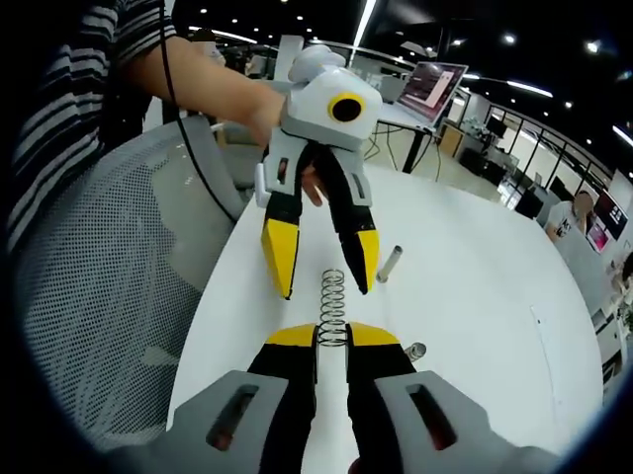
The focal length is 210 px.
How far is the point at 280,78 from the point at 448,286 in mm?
5925

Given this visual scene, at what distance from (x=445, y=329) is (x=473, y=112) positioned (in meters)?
6.54

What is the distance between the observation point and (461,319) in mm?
234

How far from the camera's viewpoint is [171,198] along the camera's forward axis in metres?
0.20

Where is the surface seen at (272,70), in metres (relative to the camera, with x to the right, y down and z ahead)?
(-1.402, -4.299, 4.158)

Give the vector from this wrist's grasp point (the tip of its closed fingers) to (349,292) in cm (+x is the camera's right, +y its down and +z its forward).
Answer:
(2.5, 1.0, 12.1)

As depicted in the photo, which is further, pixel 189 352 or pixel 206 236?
pixel 206 236

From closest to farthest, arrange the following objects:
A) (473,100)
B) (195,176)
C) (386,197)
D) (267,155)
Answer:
(267,155) → (195,176) → (386,197) → (473,100)

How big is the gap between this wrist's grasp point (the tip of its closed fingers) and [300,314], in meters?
0.10

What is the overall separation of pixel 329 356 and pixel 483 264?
0.35 m

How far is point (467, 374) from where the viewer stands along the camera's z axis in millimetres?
170

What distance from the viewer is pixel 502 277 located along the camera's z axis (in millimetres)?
312

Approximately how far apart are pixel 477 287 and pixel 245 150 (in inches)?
60.08

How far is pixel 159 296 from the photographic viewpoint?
0.550ft

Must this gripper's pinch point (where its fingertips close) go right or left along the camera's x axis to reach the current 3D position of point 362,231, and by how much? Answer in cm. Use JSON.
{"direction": "right", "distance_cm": 2.4}

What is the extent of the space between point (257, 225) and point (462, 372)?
1.154 ft

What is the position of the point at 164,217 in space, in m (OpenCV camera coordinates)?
(-0.185, -0.018, 0.189)

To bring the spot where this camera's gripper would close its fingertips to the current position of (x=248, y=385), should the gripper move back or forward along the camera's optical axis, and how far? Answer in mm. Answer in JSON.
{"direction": "back", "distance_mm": 75}

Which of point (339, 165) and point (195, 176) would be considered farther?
point (195, 176)

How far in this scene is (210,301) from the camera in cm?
19.9

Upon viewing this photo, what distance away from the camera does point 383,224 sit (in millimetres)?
364

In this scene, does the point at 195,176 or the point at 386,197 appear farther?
the point at 386,197

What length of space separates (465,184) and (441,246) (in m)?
3.77

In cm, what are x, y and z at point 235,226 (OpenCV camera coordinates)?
(-13.5, -1.0, 29.4)

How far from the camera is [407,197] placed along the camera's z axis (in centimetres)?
46.5

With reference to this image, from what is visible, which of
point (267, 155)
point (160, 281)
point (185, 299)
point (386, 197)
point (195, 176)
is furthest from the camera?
point (386, 197)

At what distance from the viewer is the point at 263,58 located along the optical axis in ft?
12.97
